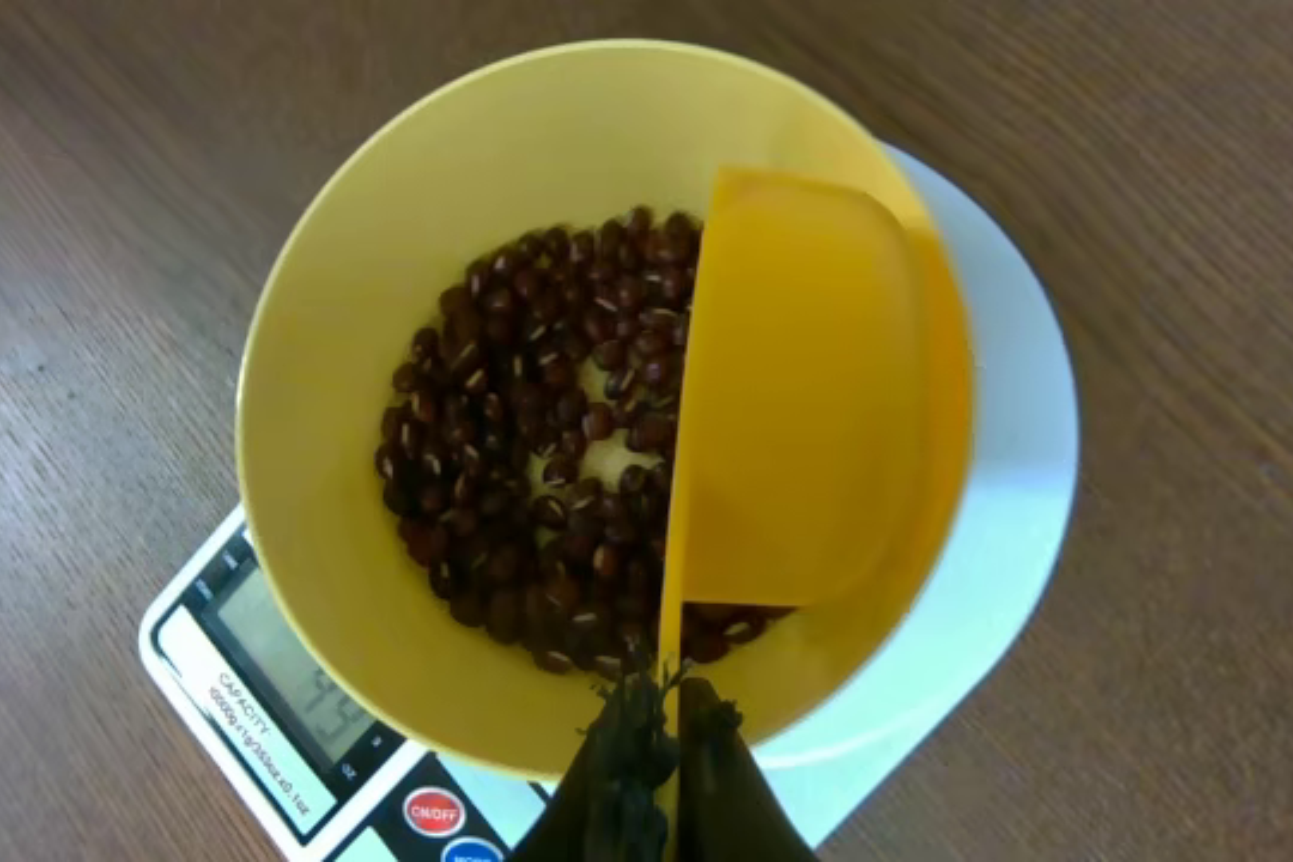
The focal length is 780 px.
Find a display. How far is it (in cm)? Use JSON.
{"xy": [331, 717], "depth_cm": 18.6}
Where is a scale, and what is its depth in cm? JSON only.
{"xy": [353, 793], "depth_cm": 18.3}
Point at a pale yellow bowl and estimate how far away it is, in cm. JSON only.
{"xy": [597, 128], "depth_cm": 14.5}
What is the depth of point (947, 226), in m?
0.17
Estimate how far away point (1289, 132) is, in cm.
20.1
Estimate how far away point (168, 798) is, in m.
0.21
